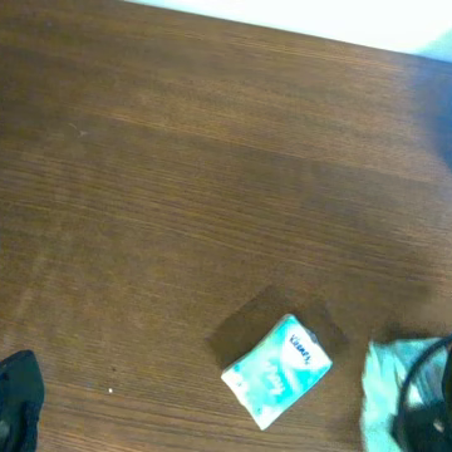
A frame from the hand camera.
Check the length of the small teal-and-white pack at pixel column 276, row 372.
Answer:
7.7 centimeters.
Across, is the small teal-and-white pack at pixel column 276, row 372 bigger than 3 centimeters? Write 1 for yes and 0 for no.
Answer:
1
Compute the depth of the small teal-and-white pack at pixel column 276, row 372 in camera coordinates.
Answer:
31.7 centimeters.
